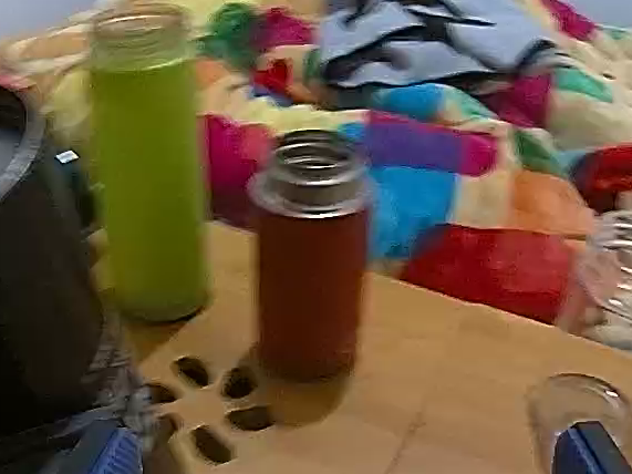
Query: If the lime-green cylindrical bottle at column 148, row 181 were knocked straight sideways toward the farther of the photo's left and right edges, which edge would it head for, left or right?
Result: right
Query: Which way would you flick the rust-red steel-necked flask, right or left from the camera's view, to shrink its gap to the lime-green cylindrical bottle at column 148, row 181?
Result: left
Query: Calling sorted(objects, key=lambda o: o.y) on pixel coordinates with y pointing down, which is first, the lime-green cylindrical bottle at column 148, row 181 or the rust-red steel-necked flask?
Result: the lime-green cylindrical bottle
